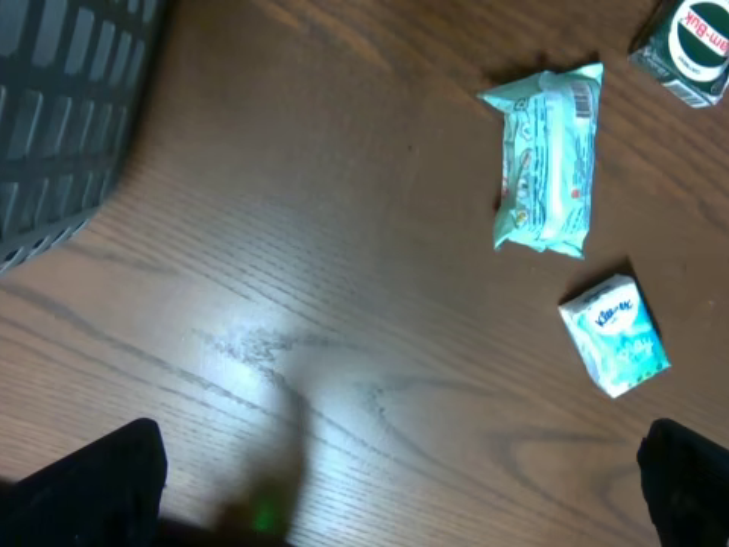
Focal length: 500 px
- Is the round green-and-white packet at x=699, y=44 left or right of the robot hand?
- That's right.
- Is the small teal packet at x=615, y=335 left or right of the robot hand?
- That's right.
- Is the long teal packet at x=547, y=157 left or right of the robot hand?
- That's right.
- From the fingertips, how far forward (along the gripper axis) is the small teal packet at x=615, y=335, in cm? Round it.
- Roughly 22 cm.
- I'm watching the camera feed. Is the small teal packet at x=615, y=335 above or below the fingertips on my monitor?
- In the 2D image, the small teal packet at x=615, y=335 is above the fingertips.
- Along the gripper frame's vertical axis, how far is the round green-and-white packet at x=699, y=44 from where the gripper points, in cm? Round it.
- Go 7 cm up.
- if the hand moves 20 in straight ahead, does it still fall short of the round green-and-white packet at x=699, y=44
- no
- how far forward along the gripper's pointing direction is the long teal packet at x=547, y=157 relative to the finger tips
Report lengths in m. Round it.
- 0.24 m ahead.
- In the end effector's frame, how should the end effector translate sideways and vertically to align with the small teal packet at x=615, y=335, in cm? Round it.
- It's 15 cm right and 12 cm down.
